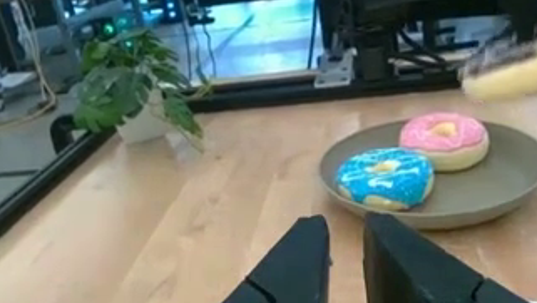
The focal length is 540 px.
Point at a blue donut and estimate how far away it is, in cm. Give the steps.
Pixel: (385, 176)
Edge pixels: (335, 179), (432, 179)
Apparent size = 432 - 335 = 97 px
Real size: about 8.0 cm
Depth = focal length * real size / apparent size = 540 * 8.0 / 97 = 44.5 cm
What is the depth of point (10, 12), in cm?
380.8
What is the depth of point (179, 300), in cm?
38.3
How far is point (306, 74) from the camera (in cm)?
80.5
